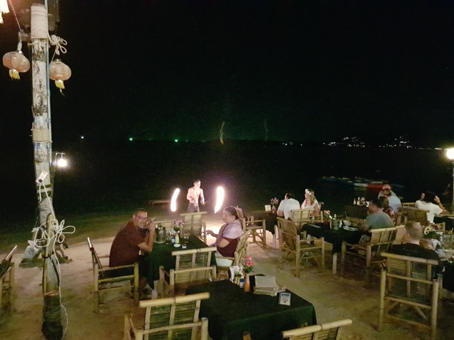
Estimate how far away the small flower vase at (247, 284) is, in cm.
317.3
